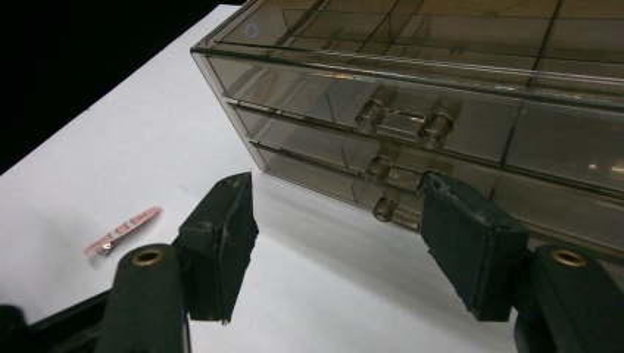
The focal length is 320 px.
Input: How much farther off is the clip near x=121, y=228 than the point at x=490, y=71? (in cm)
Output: About 13.7 centimeters
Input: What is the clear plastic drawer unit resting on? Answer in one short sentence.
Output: The clear plastic drawer unit is resting on a white surface.
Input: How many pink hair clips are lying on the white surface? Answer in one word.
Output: One
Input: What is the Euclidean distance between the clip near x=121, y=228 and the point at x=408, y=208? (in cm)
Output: About 20.3 centimeters
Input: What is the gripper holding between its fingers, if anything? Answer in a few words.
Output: Nothing, it is empty
